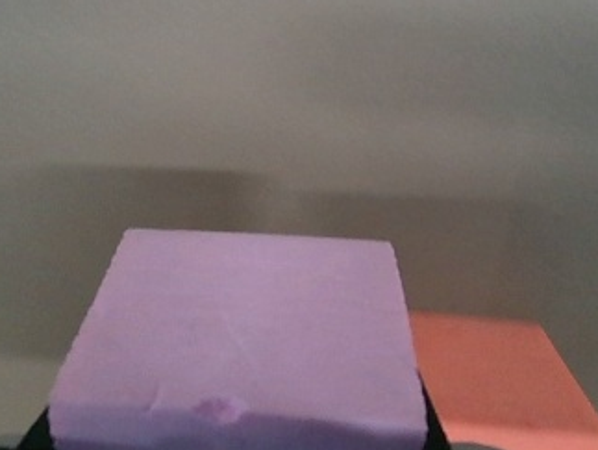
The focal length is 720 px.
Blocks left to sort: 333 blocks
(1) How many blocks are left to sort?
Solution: There are 333 blocks left to sort.
(2) camera to the point at column 232, row 382 distance pls
Measure in cm.
Solution: 12.3 cm
(3) How far away from the viewer does the orange block at column 508, row 393 sit, in cm?
Solution: 21.3 cm
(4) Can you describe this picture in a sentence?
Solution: A light purple block is close to the camera at the bottom, with an orange-red block to its right and a plain greyish surface behind them.
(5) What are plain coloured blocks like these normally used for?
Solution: They are normally used for stacking, building or sorting.
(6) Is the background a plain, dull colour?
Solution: Yes, it is.
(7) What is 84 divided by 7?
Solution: 84 divided by 7 is 12.
